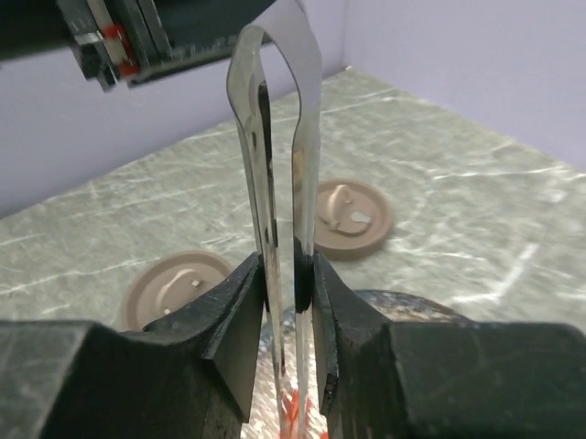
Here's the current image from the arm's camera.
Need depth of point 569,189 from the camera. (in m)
0.452
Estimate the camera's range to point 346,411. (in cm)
6.0
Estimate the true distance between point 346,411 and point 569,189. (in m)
0.520
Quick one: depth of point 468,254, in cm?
39.1
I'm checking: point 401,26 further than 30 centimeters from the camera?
Yes.
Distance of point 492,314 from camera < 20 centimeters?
No.
